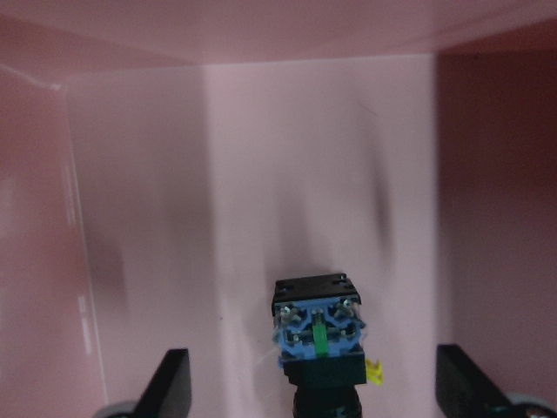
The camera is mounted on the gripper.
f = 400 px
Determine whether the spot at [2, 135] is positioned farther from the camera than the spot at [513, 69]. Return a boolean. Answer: false
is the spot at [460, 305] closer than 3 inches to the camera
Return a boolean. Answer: false
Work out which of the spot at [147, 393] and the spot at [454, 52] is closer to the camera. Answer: the spot at [147, 393]
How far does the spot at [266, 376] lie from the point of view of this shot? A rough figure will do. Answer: 7 inches
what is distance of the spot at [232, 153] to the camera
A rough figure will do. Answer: 7 inches
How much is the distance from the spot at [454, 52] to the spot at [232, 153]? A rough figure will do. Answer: 4 inches
